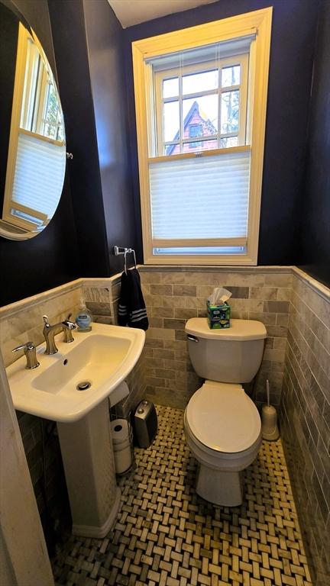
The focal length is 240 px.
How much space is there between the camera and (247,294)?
1527 millimetres

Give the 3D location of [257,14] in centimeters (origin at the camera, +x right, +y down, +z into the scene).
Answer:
(47, -143, 121)

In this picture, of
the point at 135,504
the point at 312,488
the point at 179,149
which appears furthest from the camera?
the point at 179,149

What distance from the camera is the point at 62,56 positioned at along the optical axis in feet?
3.84

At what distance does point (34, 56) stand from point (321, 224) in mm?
1444

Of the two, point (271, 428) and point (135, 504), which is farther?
point (271, 428)

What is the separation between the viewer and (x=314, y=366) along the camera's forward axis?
1.04 meters

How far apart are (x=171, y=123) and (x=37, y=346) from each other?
1526 millimetres

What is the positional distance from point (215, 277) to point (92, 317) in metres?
0.82

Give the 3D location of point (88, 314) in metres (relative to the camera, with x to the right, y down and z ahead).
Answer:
(-0.42, 0.12, 1.29)

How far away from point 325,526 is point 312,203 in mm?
1352

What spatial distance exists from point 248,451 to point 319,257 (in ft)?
3.07

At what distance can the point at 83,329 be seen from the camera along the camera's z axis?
49.8 inches

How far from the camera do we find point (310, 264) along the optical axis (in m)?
1.20

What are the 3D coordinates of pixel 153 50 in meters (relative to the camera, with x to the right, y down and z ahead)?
(-0.06, -1.41, 1.38)

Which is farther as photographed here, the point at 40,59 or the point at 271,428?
the point at 271,428

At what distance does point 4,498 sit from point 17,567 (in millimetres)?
187

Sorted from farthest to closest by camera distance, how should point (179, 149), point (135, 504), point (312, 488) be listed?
point (179, 149)
point (135, 504)
point (312, 488)

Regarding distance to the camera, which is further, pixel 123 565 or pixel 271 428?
pixel 271 428

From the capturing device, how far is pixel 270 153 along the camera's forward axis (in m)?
1.34

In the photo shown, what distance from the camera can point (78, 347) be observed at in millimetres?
1161

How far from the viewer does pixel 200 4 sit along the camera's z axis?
1.28 metres

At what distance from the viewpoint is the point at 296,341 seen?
1312 mm
